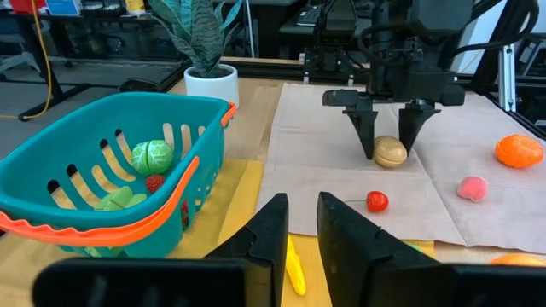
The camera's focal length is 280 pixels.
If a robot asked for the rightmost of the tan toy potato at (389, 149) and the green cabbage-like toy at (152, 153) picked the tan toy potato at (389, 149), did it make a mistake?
no
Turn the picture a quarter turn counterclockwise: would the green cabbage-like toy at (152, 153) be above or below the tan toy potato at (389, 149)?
below
